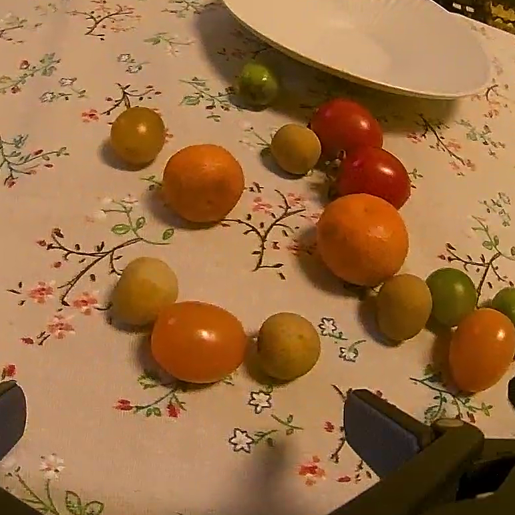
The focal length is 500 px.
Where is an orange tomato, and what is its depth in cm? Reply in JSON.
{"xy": [198, 342], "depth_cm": 17.7}
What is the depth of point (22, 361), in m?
0.188
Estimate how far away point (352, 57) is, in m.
0.331
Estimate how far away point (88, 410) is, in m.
0.180
